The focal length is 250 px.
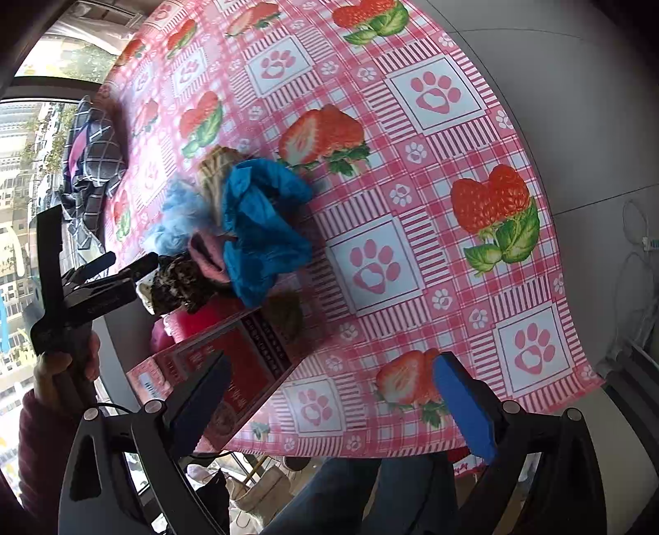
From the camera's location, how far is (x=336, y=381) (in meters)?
0.26

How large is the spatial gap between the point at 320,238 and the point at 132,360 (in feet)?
1.05

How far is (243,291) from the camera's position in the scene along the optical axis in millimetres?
190

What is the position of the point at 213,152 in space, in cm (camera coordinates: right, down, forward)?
(-11.6, -12.6, 20.8)

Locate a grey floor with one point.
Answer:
(577,103)

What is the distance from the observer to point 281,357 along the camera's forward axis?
233 mm

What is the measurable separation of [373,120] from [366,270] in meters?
0.14

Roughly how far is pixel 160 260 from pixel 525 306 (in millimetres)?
353

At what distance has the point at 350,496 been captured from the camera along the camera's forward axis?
1.212 feet

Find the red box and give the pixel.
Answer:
[231,371]

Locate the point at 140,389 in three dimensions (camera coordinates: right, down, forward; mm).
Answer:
(-151, 86, 144)

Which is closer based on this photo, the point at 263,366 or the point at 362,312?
the point at 263,366

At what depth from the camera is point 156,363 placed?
0.12 metres

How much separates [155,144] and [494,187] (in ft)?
1.44

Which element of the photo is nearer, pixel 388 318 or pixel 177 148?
pixel 388 318

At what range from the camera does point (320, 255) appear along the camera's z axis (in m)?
0.23

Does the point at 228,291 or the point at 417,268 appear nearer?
the point at 417,268

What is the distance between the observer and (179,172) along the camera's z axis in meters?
0.27

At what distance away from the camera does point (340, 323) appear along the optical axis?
0.24 metres
